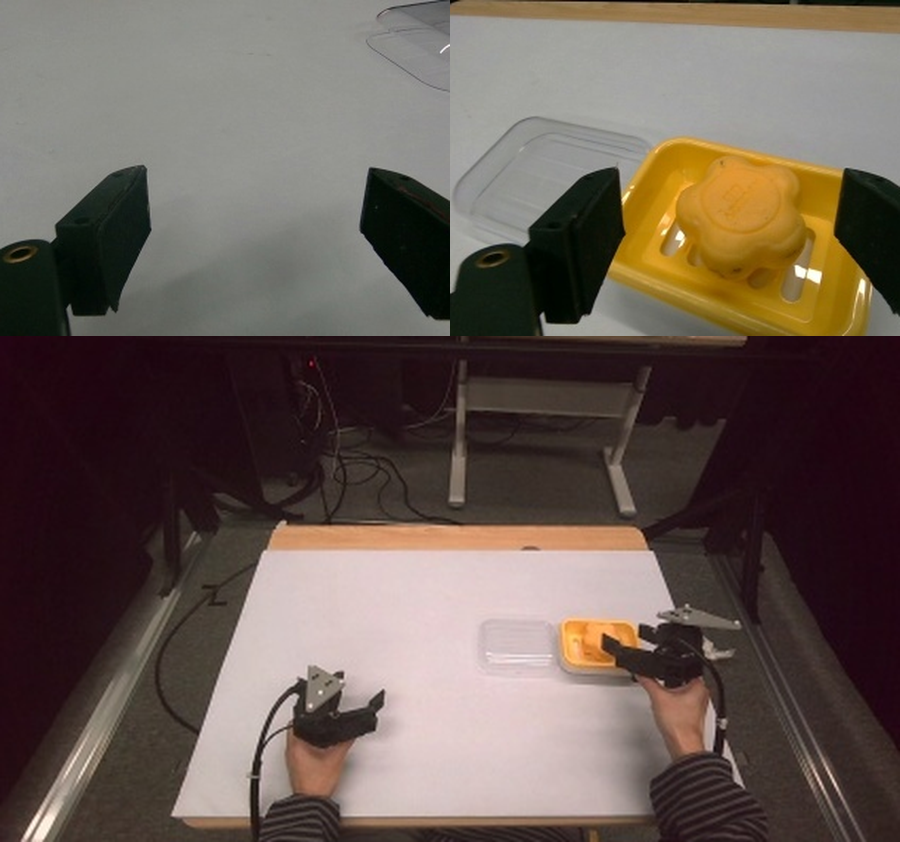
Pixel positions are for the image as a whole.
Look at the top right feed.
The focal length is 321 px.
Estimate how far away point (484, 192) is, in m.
0.24
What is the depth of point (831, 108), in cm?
24.4
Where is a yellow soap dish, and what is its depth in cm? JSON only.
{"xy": [823, 294], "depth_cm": 15.7}
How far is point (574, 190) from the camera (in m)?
0.08
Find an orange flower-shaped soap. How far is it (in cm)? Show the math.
Position in the image: (741, 214)
Edges: (681, 195), (804, 240)
Apparent size = √((804 - 681)² + (240 - 195)²) = 131 px
True size ≈ 6.2 cm
Depth = focal length · true size / apparent size = 321 · 6.2 / 131 = 15.2 cm
